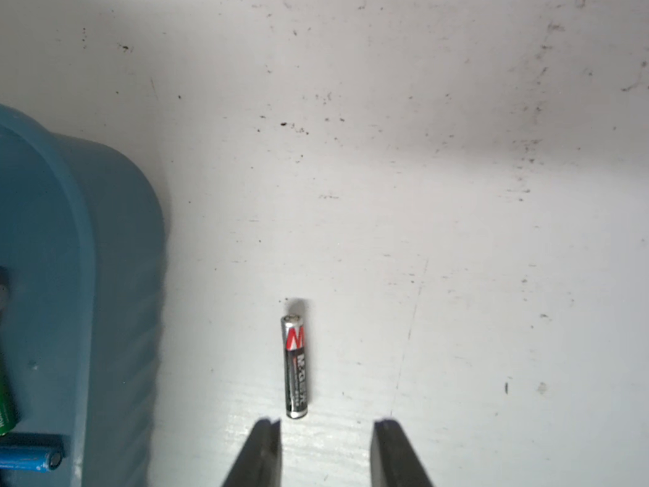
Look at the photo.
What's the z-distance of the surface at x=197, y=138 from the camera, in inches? about 7.5 inches
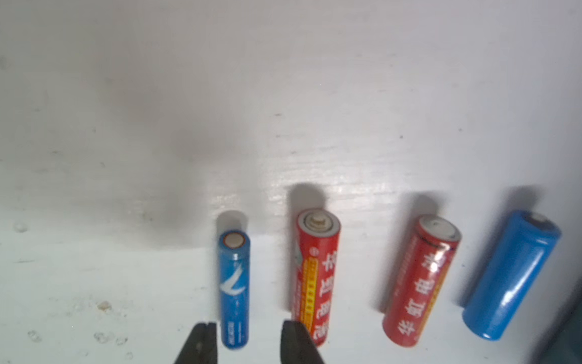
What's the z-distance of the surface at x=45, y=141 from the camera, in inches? about 3.2 inches
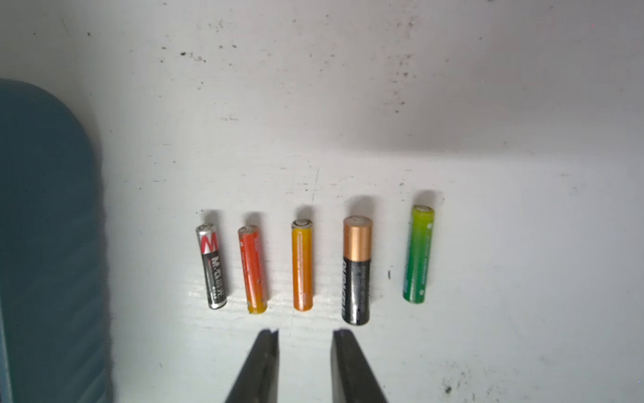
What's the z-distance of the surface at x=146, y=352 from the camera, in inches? about 7.6 inches
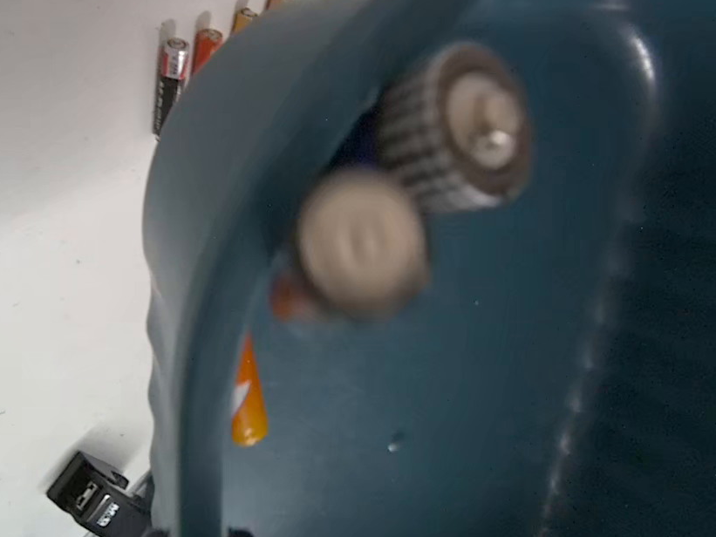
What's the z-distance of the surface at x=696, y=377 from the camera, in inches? about 7.4 inches
